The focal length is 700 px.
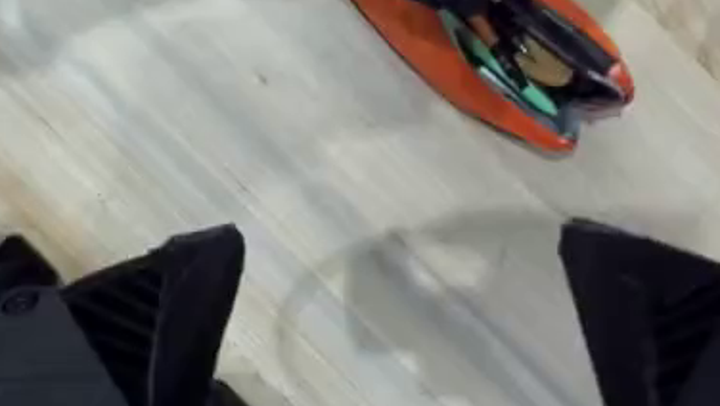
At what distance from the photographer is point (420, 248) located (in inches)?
18.70

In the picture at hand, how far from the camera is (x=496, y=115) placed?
1.412 feet

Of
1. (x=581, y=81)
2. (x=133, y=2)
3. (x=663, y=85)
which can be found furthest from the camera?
(x=133, y=2)

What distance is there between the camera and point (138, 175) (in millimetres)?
493

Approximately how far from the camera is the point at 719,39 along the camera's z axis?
0.447 metres

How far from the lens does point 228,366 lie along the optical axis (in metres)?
0.493

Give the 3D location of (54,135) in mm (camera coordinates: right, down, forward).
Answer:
(-211, -47, 498)

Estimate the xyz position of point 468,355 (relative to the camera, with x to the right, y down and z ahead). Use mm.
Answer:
(74, 104, 475)

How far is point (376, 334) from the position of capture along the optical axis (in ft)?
1.579

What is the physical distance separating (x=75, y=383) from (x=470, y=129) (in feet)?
1.221

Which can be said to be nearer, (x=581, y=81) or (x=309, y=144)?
(x=581, y=81)

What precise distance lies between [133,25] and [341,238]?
20.5 cm

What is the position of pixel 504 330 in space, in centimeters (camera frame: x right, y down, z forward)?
(9.8, 8.6, 47.2)

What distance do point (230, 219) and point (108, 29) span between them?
156mm

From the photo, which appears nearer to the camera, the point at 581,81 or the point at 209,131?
the point at 581,81

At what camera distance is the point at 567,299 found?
18.35 inches

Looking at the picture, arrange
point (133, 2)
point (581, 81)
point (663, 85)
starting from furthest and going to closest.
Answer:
point (133, 2) > point (663, 85) > point (581, 81)

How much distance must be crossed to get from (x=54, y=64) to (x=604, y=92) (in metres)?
0.367

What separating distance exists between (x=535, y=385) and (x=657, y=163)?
17.1cm

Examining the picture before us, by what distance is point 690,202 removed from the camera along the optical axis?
454mm

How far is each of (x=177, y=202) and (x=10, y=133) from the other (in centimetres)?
12.7

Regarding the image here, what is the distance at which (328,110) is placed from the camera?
1.564 feet

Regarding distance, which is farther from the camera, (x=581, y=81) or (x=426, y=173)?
(x=426, y=173)
